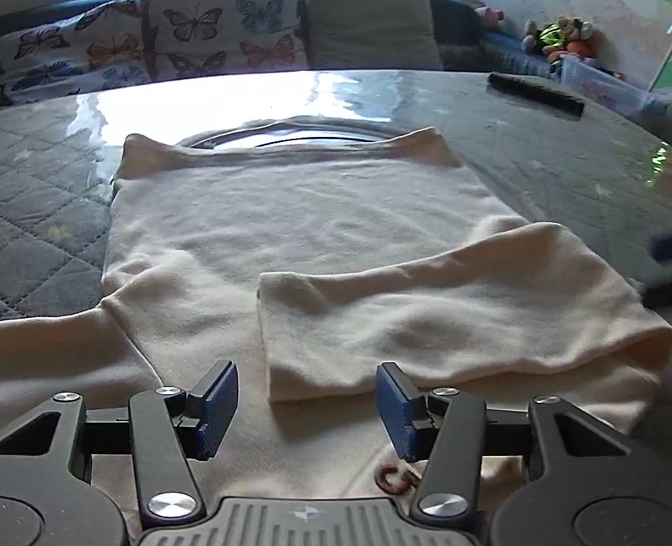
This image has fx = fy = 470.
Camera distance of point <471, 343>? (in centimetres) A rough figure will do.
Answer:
22 centimetres
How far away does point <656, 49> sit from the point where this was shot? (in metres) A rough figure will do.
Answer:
1.35 metres
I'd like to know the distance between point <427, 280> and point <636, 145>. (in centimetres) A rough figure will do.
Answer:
52 centimetres
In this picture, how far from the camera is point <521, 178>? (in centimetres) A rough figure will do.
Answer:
40 centimetres
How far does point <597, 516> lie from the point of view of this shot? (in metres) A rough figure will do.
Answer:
0.05 metres
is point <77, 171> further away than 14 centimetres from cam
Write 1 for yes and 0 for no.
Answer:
1
